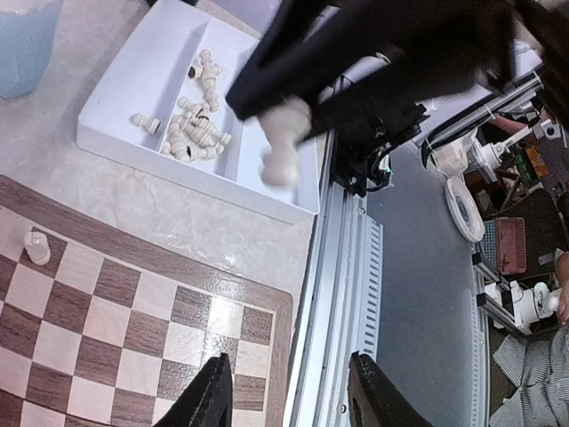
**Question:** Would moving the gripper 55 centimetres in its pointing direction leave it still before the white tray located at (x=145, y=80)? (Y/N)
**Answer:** N

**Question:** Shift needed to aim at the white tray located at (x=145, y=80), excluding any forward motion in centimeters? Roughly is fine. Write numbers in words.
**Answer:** Sixteen centimetres left and nine centimetres up

